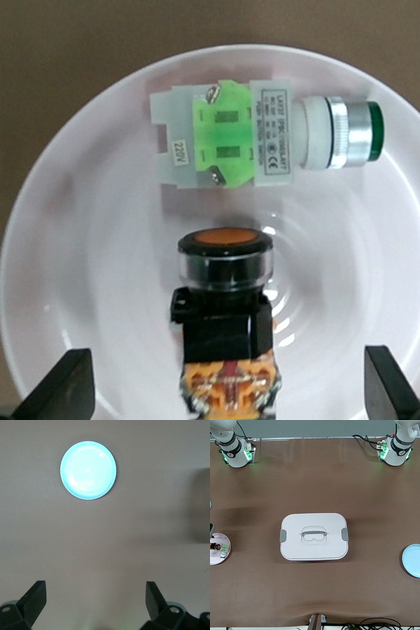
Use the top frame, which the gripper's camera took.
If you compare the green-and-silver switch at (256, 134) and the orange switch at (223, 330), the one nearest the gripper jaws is the orange switch.
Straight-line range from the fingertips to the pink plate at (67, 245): 7.3 centimeters.
